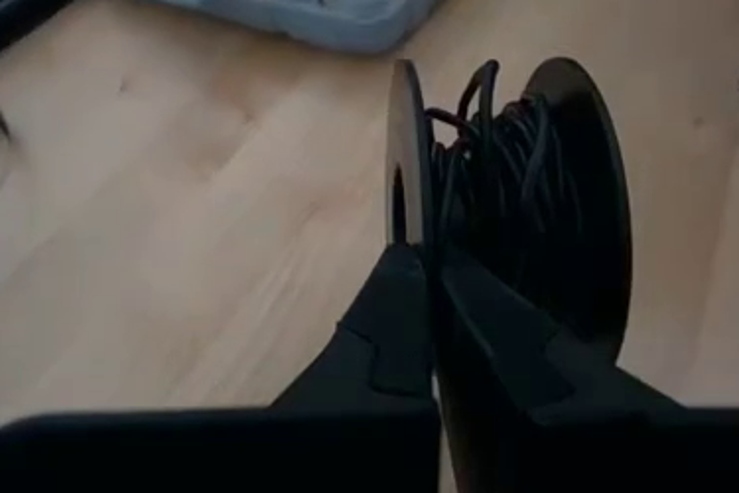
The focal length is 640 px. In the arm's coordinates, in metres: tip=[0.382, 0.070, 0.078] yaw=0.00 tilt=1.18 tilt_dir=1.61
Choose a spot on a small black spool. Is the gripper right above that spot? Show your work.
Small black spool: at (584, 298)
Where the gripper would land: (442, 468)
Error right in the image ≈ 0.029 m
Error up in the image ≈ 0.007 m
Image right, in the arm's axes = (cos(yaw), sin(yaw)) = (cos(0.00), sin(0.00)) = (1.000, 0.000)
Image up, in the arm's axes = (-sin(yaw), cos(yaw)) = (0.000, 1.000)
Move = error right × image right + error up × image up = 0.029 × (1.000, 0.000) + 0.007 × (0.000, 1.000) = (0.029, 0.007) m
Goal = tip + move = (0.382, 0.070) + (0.029, 0.007) = (0.411, 0.077) m
Distance to move = √(0.029² + 0.007²) = 0.030 m
Lined up (within 0.02 m)? 0.030 ≥ 0.02, so no
